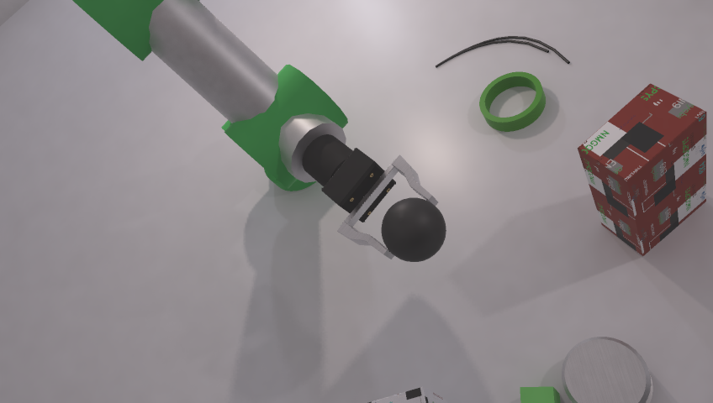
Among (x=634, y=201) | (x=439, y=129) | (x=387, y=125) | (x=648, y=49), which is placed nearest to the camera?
(x=634, y=201)

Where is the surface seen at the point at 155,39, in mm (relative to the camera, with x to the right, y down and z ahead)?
(-231, -186, 622)

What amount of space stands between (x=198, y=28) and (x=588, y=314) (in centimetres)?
55.7

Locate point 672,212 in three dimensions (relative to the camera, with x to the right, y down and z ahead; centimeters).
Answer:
(34.7, 1.2, 59.6)

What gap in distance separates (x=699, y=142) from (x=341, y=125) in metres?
0.387

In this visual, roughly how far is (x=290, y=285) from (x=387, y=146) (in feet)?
0.916

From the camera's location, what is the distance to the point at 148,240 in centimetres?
110.8

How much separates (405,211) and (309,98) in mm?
201

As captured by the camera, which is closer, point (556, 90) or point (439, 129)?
point (556, 90)

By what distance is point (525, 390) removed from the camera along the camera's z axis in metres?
0.589

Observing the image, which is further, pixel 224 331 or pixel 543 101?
pixel 224 331

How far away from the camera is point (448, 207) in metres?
0.793

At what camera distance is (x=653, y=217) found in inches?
22.77

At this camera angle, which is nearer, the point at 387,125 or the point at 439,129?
the point at 439,129

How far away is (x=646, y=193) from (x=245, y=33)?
104.7 cm

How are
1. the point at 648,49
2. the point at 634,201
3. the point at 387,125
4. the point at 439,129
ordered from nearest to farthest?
the point at 634,201, the point at 648,49, the point at 439,129, the point at 387,125

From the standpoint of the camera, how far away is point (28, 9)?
2.307m

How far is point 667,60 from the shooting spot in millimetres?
737

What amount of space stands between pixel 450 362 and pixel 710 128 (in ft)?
1.413

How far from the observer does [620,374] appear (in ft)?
1.813

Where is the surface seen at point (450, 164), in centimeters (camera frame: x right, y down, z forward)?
(14.4, -5.7, 83.0)

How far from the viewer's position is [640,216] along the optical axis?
560mm

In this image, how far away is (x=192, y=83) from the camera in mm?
650
